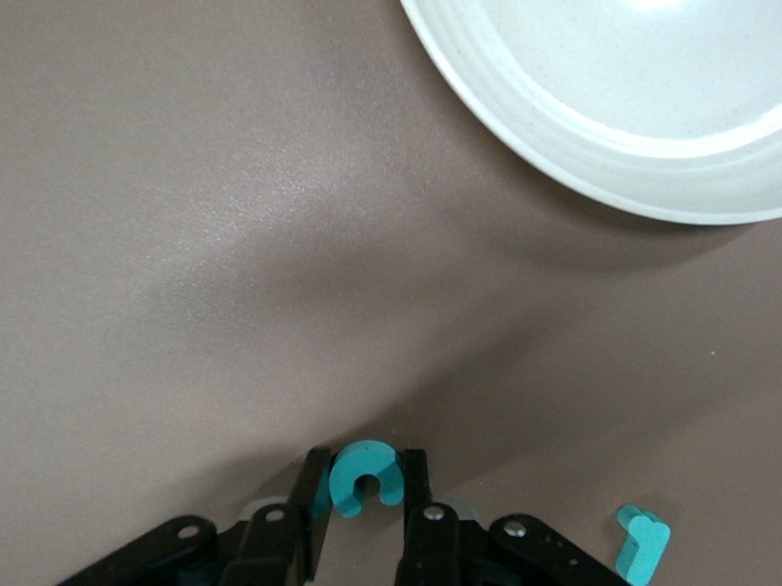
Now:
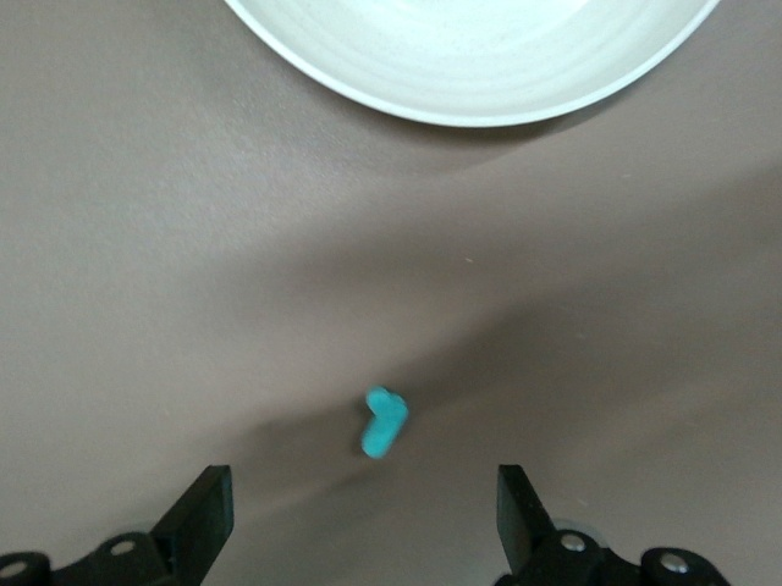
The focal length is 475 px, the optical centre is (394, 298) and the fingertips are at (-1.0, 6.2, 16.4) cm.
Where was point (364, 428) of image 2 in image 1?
[620, 556]
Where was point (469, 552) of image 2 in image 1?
out of view
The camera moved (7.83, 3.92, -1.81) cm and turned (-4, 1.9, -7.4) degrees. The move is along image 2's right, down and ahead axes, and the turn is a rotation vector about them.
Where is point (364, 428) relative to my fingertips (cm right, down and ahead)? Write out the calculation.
Match in image 1: (620, 556)
Lens distortion: small
With the camera's turn undone = (620, 556) rotated by (4, -1.9, 7.4) degrees = (562, 536)
Parallax in x = 562 - 364 = 198 px
Pixels from centre = 562 - 394 = 168 px
Depth = (focal length × move right - pixels from centre × move ahead) / parallax = (475 × 7.83 - 168 × (-1.81)) / 198 = (3719.25 - (-304.08)) / 198 = 4023.33 / 198 = 20.3 cm
Right of the camera = (x - centre x) × depth / focal length = (364 - 394) × 20.3 / 475 = -1.3 cm
Down from the camera = (y - centre y) × depth / focal length = (428 - 298) × 20.3 / 475 = 5.6 cm
From the fingertips = (right, down, depth) - fingertips = (-1.3, 5.6, 20.3) - (-1.0, 6.2, 16.4) = (-0.3, -0.6, 3.9) cm
Between the fingers? no
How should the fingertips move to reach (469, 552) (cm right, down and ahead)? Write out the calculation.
Match in image 1: out of view, so can't triangulate
Depth by eye ≈ 20.7 cm
Right of the camera = (x - centre x) × depth / focal length = (469 - 394) × 20.7 / 475 = 3.3 cm
Down from the camera = (y - centre y) × depth / focal length = (552 - 298) × 20.7 / 475 = 11.1 cm
From the fingertips = (right, down, depth) - fingertips = (3.3, 11.1, 20.7) - (-1.0, 6.2, 16.4) = (4.3, 4.9, 4.3) cm
Between the fingers? no
